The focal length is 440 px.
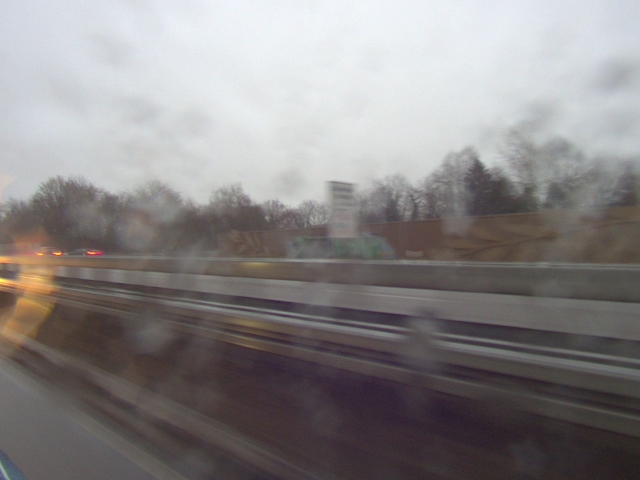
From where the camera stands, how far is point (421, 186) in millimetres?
49468

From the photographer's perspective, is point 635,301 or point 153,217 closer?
point 635,301

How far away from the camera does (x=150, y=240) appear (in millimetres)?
79347

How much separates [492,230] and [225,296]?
64.6ft

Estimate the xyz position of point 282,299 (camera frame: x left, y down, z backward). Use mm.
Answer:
(905, 1424, -11013)

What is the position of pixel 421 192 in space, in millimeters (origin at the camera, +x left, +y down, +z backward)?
(-11601, -5226, -49506)

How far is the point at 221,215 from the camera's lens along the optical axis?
7365 cm

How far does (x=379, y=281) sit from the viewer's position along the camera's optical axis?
3.39m

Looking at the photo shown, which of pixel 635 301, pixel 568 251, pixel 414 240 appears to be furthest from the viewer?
pixel 414 240

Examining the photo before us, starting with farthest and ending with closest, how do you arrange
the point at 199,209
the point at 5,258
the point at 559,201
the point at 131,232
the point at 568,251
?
the point at 199,209
the point at 131,232
the point at 559,201
the point at 568,251
the point at 5,258

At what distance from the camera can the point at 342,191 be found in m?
25.4

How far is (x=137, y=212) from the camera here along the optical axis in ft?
266

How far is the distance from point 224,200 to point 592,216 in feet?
203

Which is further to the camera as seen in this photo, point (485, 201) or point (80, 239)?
point (80, 239)

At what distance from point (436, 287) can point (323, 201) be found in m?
21.9

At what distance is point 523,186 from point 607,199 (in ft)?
31.1

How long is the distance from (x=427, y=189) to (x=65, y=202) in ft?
217

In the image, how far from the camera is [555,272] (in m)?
19.3

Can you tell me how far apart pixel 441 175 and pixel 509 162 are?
14344mm

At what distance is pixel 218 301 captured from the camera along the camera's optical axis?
1089cm

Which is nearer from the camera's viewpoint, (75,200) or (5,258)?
(5,258)

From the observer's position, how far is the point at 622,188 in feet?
136

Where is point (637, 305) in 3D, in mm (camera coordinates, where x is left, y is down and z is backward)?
(-1706, 344, -2275)
